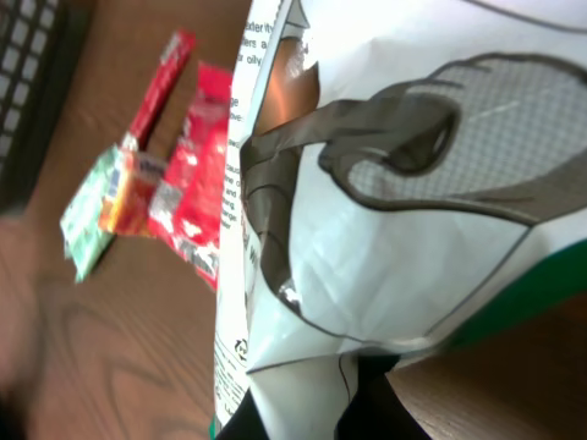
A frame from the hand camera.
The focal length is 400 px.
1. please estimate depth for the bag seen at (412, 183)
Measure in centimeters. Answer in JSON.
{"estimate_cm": 6.9}
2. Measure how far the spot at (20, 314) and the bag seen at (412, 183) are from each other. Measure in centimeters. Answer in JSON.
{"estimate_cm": 62.2}
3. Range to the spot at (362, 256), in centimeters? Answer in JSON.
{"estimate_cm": 7.0}
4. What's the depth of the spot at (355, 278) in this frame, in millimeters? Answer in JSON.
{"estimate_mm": 70}
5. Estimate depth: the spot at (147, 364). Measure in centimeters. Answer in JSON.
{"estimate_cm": 36.6}
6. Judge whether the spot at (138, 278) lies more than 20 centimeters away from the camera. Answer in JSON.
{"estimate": true}
